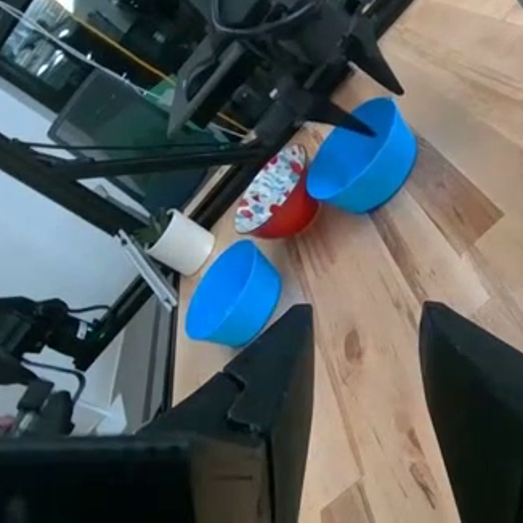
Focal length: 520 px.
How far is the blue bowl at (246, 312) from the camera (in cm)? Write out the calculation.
Physical size ≈ 10.3 cm
Edge pixels: (207, 340), (263, 256)
Apparent size = √((263 - 207)² + (340 - 256)²) = 101 px
Distance = focal length × physical size / apparent size = 520 × 10.3 / 101 = 53.0 cm
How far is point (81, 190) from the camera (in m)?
0.785
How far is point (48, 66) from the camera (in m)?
3.324
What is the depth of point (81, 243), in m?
3.227
